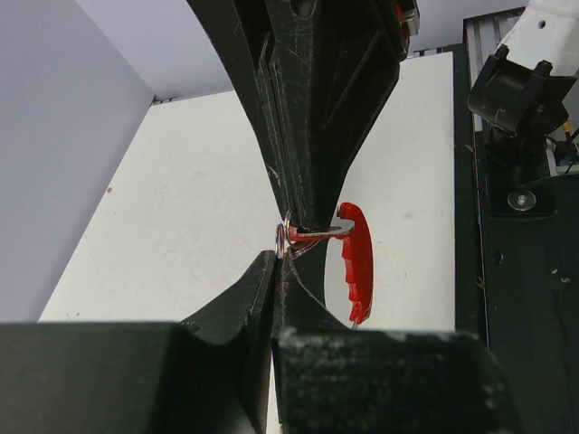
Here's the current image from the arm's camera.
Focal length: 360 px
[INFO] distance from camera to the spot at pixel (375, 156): 557 mm
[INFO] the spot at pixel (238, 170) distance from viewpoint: 654 mm
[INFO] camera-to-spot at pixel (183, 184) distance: 692 mm
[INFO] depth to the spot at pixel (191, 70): 838 mm
